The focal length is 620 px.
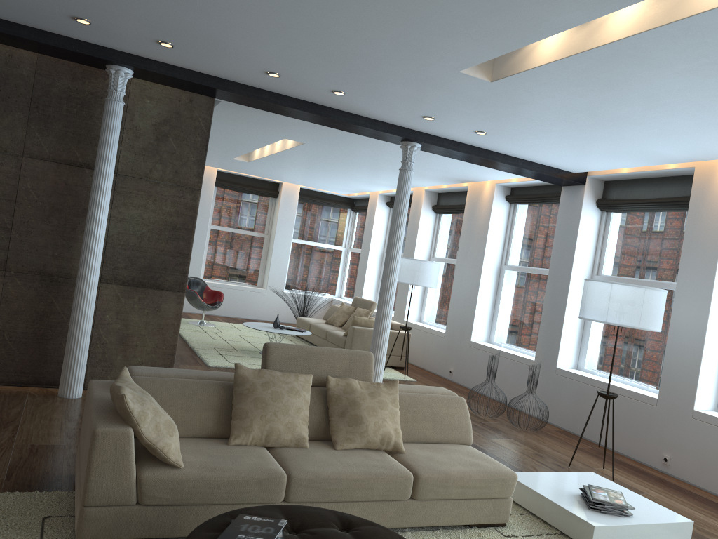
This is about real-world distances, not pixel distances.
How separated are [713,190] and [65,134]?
6017mm

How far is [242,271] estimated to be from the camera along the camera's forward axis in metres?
13.5

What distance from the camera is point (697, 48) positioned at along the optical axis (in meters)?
3.42

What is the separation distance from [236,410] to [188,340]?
5.91 meters

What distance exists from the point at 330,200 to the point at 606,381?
332 inches

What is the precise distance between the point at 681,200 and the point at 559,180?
55.3 inches

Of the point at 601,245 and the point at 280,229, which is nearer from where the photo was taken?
the point at 601,245

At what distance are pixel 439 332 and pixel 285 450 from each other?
21.2 ft

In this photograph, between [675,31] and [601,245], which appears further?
[601,245]

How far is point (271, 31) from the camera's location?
420cm

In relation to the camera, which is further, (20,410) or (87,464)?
(20,410)

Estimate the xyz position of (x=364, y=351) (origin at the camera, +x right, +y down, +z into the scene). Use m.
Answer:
(0.04, 0.57, 4.31)

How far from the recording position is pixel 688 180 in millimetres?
6525

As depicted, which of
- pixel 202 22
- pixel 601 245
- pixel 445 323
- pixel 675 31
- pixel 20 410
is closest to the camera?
pixel 675 31

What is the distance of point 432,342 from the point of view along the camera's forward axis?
10.0 meters

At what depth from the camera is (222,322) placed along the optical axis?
1191cm

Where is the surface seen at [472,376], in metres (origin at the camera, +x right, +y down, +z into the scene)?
(1.64, 1.54, 8.94)

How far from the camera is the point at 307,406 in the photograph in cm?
386

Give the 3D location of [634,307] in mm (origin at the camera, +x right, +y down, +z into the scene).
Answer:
(2341, 324, 5276)

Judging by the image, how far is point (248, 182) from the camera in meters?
13.3

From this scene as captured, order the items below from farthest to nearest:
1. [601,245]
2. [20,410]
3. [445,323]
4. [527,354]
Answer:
[445,323], [527,354], [601,245], [20,410]

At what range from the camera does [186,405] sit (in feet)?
11.9

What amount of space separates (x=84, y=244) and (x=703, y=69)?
15.9 ft
